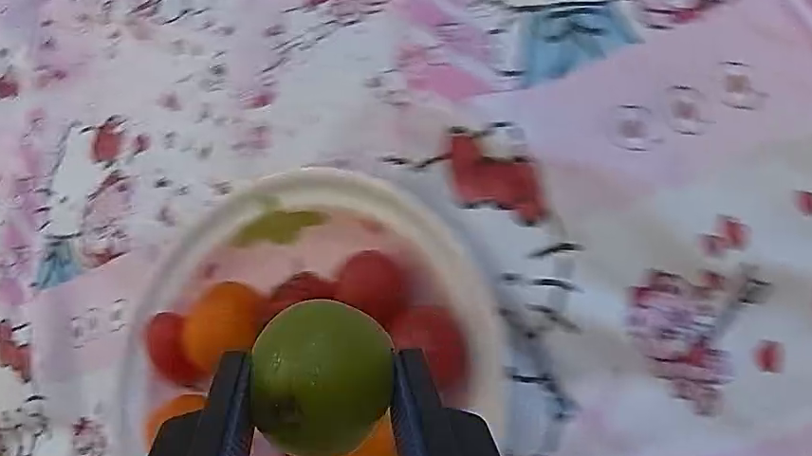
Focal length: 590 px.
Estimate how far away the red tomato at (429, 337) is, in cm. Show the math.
True size ≈ 3.1 cm
Edge pixels: (404, 312), (465, 374)
Apparent size = √((465 - 404)² + (374 - 312)²) = 87 px
Depth = focal length · true size / apparent size = 590 · 3.1 / 87 = 21.0 cm
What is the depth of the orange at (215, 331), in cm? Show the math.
True size ≈ 4.4 cm
Edge pixels: (188, 359), (256, 291)
Apparent size = √((256 - 188)² + (359 - 291)²) = 96 px
Depth = focal length · true size / apparent size = 590 · 4.4 / 96 = 27.0 cm
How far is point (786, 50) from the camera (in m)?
0.153
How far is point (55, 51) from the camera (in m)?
0.449
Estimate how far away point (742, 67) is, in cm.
16.5
